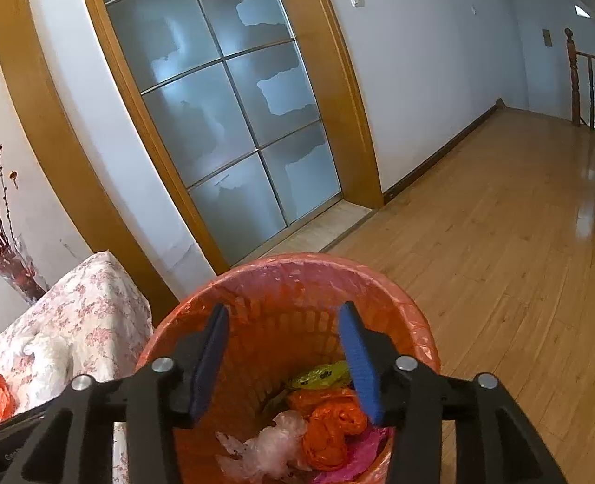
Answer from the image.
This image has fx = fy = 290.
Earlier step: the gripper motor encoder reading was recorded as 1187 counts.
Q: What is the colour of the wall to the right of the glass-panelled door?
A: The wall is white.
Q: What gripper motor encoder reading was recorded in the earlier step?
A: 1187 counts.
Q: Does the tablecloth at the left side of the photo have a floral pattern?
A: Yes, the tablecloth has a floral pattern.
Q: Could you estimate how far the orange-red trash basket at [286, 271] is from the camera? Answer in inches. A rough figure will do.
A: 13
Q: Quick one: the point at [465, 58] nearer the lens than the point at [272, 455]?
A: no
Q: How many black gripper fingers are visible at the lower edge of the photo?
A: Two fingers.
